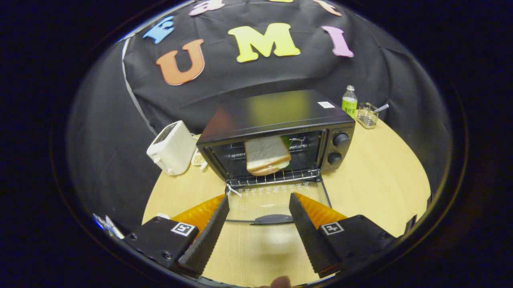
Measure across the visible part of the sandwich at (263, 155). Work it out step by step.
Real size ≈ 10.4 cm
Edge pixels: (246, 158), (289, 152)
Apparent size = sqrt((289 - 246)^2 + (158 - 152)^2) = 43 px
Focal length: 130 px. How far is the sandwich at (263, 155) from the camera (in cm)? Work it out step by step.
Distance from the camera = focal length * real size / apparent size = 130 * 10.4 / 43 = 31.4 cm
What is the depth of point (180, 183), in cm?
42.1
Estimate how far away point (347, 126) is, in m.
0.213
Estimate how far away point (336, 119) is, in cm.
21.8
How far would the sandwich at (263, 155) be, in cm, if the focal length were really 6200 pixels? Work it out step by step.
Distance from the camera = focal length * real size / apparent size = 6200 * 10.4 / 43 = 1499.5 cm
